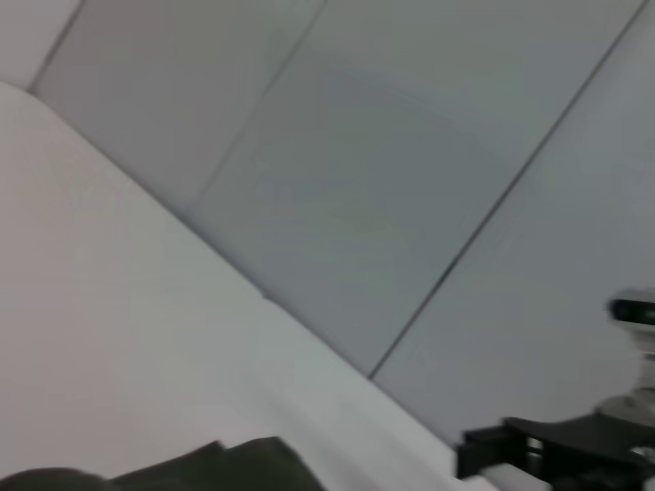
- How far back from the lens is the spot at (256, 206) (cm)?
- That's 89.6 centimetres.
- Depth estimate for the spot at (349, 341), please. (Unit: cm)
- Estimated at 82.9 centimetres.
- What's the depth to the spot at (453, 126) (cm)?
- Around 80.3 centimetres.
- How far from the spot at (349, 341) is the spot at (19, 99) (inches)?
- That's roughly 24.4 inches.
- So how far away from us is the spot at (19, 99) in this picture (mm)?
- Its depth is about 956 millimetres.
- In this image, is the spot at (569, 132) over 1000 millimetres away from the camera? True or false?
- false
